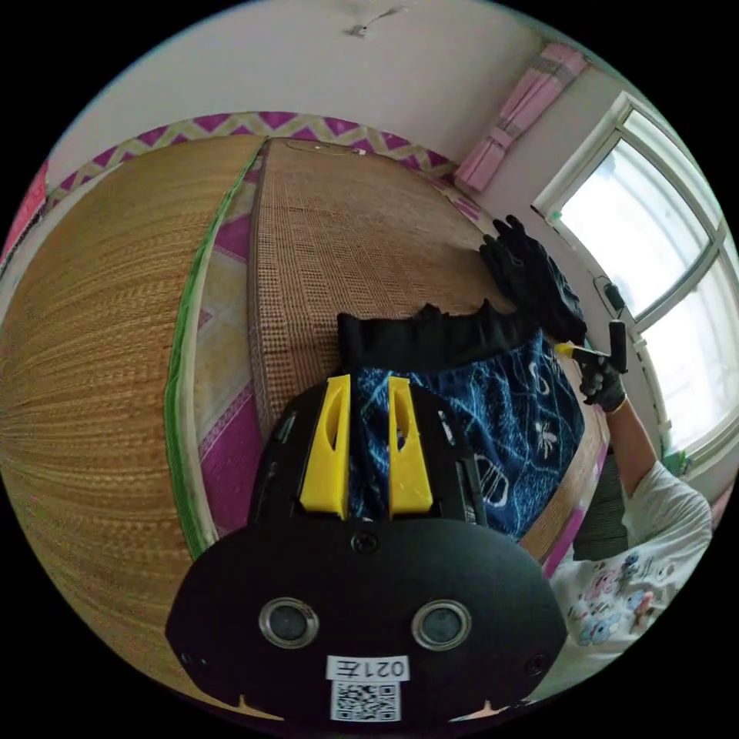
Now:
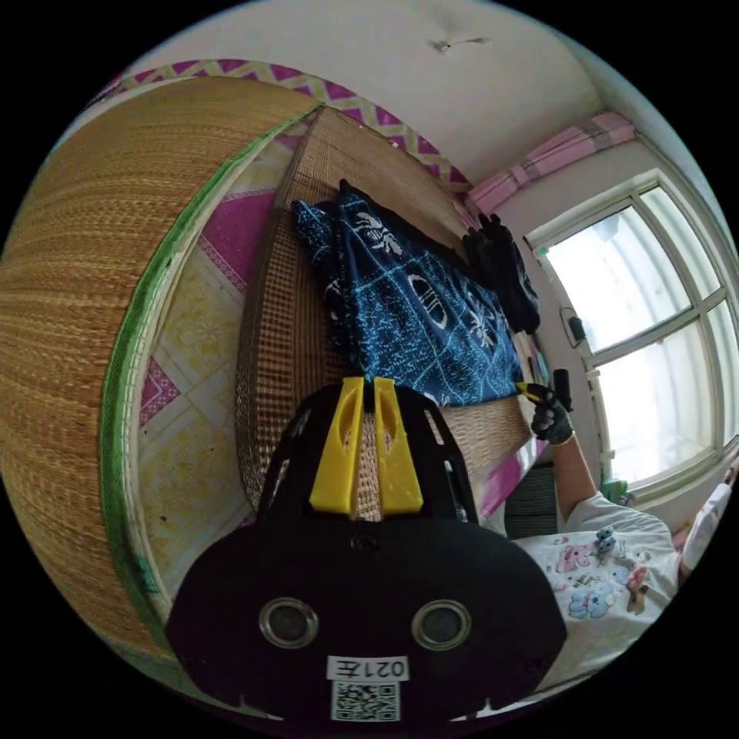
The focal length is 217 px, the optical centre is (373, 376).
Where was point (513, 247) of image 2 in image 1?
[549, 263]
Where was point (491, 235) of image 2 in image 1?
[519, 253]
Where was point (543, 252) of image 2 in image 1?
[557, 217]
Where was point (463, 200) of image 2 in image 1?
[452, 182]
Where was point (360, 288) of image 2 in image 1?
hidden
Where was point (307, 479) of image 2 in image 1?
on the gripper
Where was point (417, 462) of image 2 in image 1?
on the gripper
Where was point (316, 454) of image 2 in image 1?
on the gripper
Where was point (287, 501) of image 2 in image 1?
on the gripper
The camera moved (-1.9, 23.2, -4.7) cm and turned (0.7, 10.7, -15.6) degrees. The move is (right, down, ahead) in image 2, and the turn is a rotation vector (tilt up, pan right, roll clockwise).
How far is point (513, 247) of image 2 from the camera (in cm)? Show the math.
In image 1: (549, 263)
Lens distortion: too large to triangulate
Depth by eye ≈ 49.4 cm
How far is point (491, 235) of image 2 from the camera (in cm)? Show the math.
In image 1: (519, 253)
Lens distortion: too large to triangulate
Depth by eye ≈ 53.4 cm
